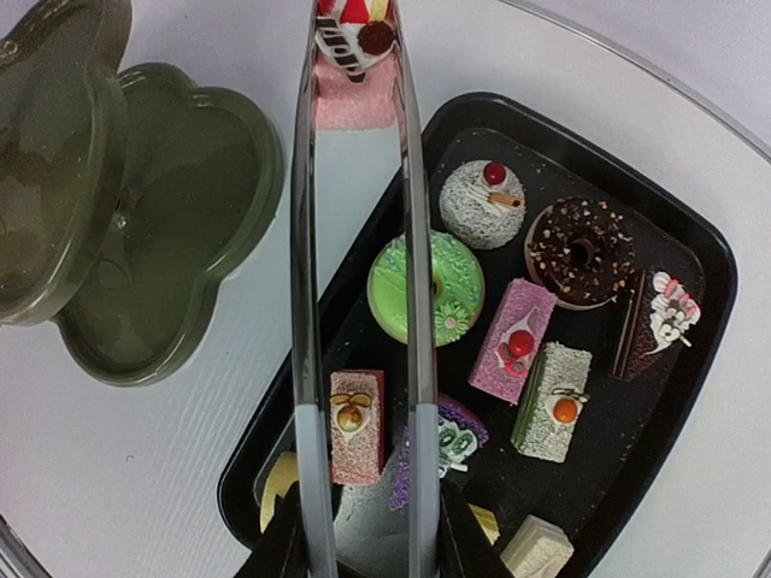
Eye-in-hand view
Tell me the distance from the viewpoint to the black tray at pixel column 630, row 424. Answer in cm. 23.1
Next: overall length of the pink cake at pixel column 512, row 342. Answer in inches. 2.5
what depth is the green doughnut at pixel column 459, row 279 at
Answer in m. 0.225
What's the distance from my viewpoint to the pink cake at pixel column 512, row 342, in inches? 8.1
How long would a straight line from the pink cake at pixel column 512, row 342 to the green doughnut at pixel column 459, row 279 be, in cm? 4.5
